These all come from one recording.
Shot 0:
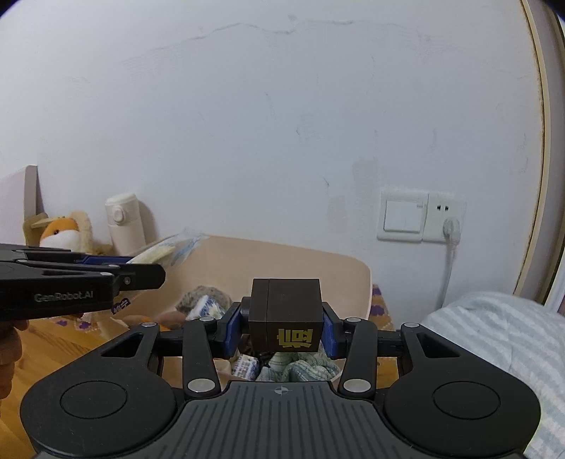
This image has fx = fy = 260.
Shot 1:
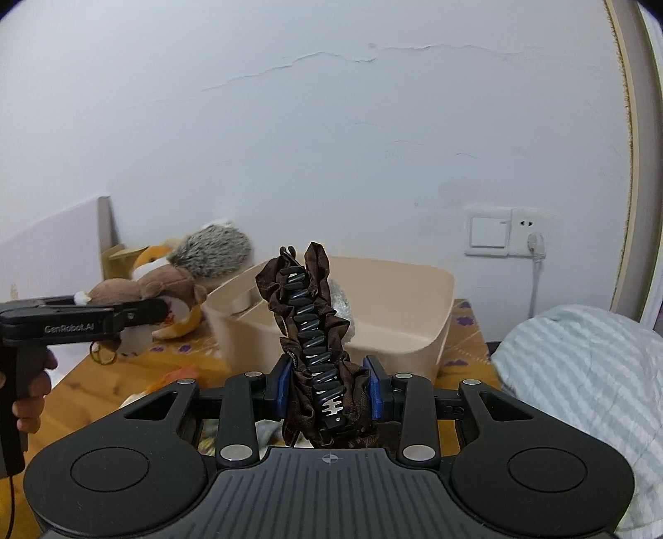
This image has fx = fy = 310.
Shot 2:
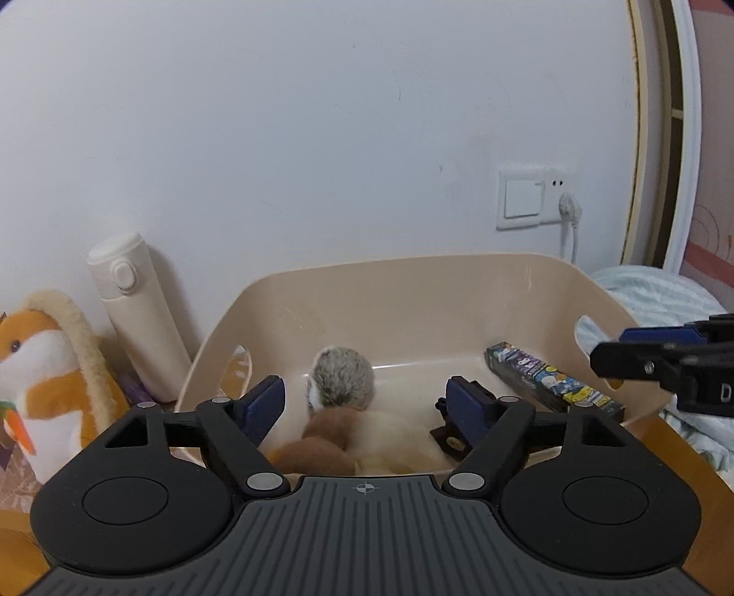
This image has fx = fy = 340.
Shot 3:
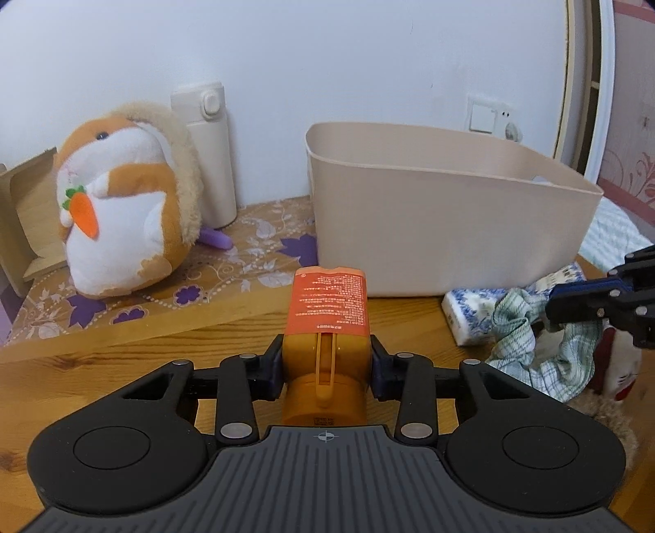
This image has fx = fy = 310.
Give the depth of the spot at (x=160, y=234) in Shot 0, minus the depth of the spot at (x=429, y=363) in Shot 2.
115mm
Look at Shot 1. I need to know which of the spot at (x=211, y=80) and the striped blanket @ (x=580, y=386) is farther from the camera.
the spot at (x=211, y=80)
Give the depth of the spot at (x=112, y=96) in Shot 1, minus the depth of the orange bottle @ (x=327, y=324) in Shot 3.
384mm
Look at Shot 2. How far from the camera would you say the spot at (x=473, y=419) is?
113mm
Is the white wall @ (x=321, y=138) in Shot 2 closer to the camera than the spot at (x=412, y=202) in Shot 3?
no
